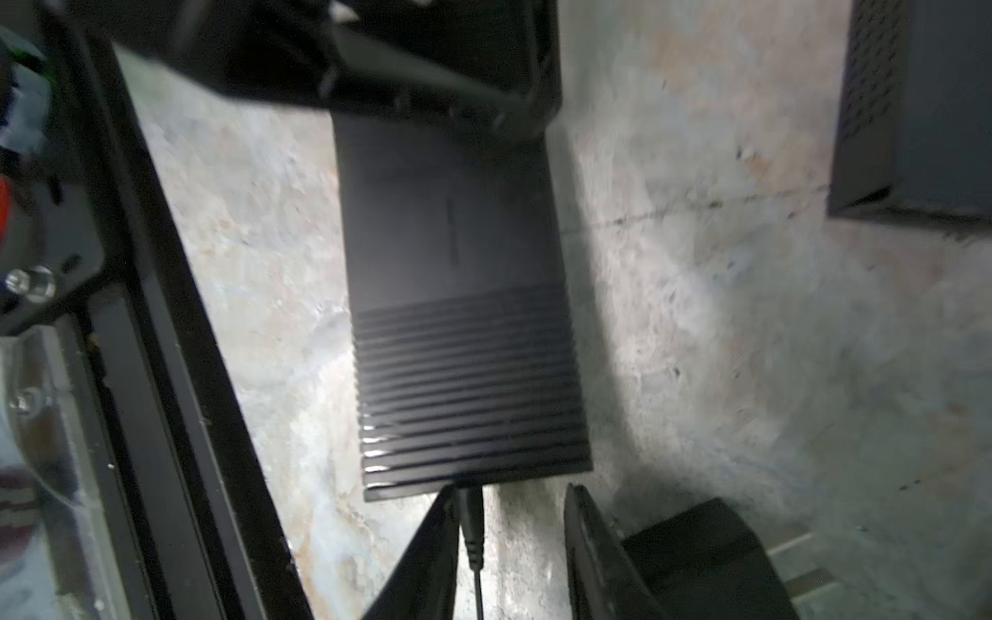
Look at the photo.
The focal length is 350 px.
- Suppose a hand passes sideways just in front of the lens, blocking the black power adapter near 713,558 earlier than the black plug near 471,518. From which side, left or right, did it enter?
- right
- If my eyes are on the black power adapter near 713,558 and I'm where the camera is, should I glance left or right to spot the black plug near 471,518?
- left
